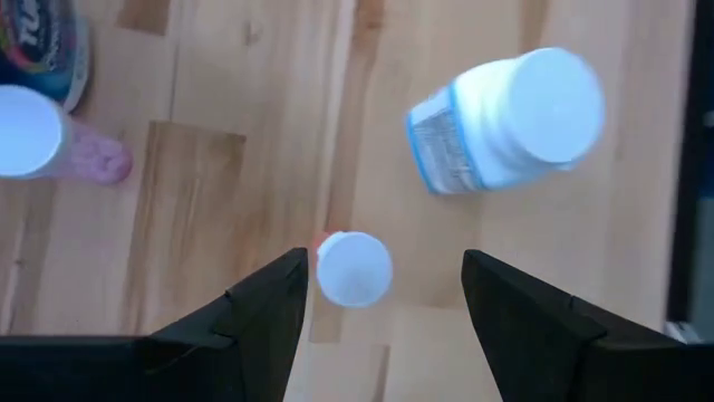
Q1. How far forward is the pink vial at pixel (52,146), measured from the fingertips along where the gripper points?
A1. 9 millimetres

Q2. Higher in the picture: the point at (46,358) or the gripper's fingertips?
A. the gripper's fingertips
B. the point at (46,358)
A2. A

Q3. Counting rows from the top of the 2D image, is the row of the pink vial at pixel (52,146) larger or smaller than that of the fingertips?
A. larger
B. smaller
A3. B

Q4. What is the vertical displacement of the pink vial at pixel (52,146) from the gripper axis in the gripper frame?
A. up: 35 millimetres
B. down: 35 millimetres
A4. A

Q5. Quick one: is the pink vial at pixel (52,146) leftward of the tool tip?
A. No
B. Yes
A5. B

